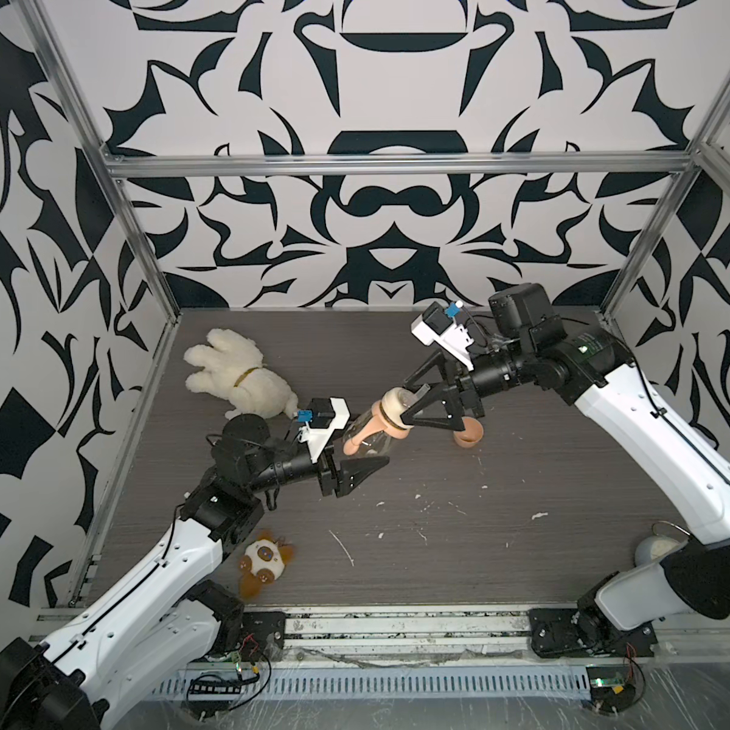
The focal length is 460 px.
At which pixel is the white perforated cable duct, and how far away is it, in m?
(428, 683), 0.719 m
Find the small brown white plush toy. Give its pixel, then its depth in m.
(264, 561), 0.805 m
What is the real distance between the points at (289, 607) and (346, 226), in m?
0.793
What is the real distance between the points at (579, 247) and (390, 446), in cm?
79.4
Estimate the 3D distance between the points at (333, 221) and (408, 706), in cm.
93.5
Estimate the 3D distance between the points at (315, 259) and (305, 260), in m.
0.026
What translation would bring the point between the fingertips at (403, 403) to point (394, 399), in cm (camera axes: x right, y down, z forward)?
-1.3, -0.6, -0.9
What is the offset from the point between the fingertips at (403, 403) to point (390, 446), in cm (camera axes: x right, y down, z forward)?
-1.7, 6.3, 2.1
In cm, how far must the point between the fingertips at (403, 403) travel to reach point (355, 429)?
10.7
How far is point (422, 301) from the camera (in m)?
1.254
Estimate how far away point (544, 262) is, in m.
1.170
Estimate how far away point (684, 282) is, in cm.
99.4
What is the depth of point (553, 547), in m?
0.852
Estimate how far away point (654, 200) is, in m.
1.034
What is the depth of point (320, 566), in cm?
82.9
